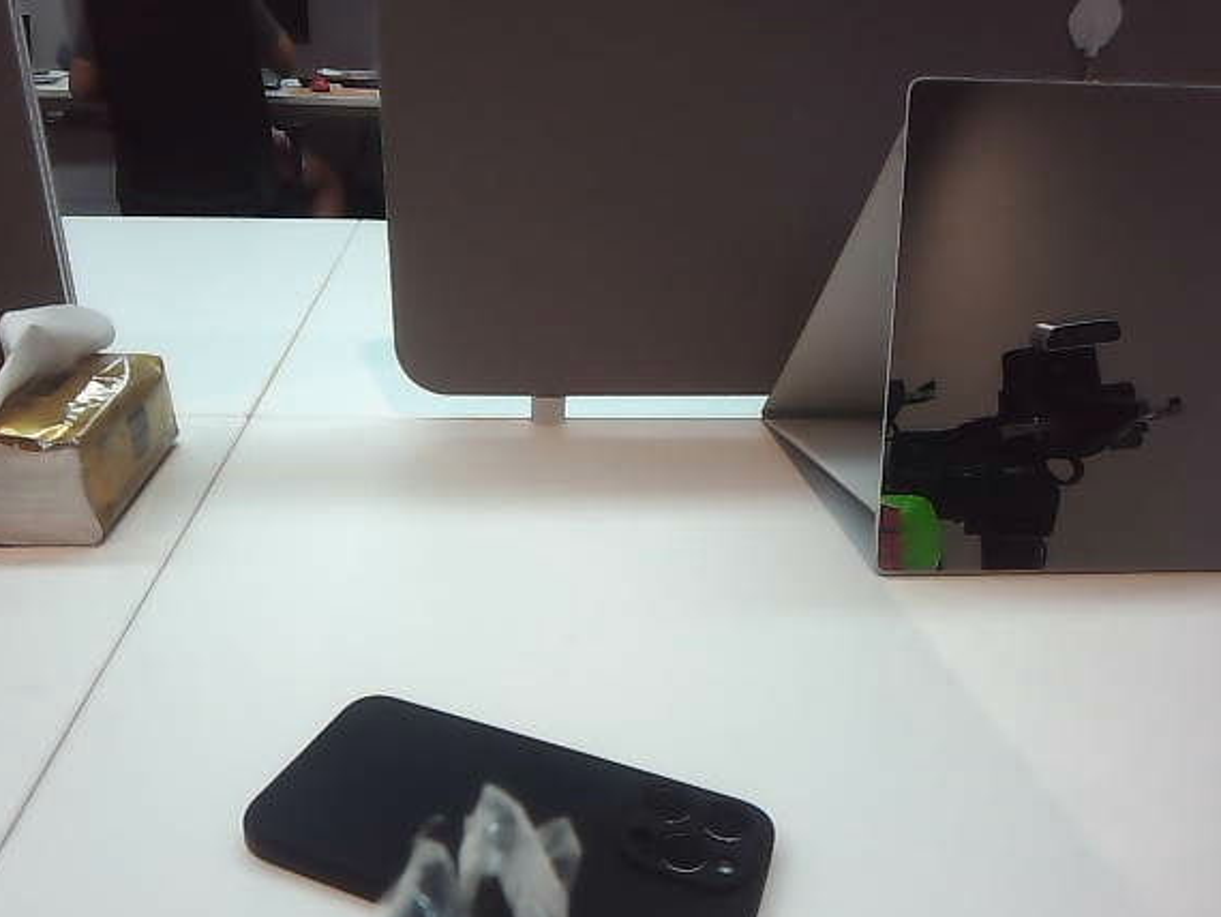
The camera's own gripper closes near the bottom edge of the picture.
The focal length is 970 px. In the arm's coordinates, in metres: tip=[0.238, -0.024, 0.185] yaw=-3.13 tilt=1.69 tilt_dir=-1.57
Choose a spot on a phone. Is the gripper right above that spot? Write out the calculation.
Phone: pixel (667, 894)
Where the gripper would land: below the picture
Error right in the picture ≈ 0.041 m
Error up in the picture ≈ 0.153 m
Picture right, in the arm's axes = (cos(yaw), sin(yaw)) = (cos(-3.13), sin(-3.13)) = (-1.000, -0.012)
Picture up, in the arm's axes = (-sin(yaw), cos(yaw)) = (0.012, -1.000)
Move = error right × picture right + error up × picture up = 0.041 × (-1.000, -0.012) + 0.153 × (0.012, -1.000) = (-0.039, -0.153) m
New position = tip + move = (0.238, -0.024) + (-0.039, -0.153) = (0.199, -0.177) m
Length of the move = √((-0.039)² + (-0.153)²) = 0.158 m
Lined up (within 0.02 m)? 0.158 ≥ 0.02, so no
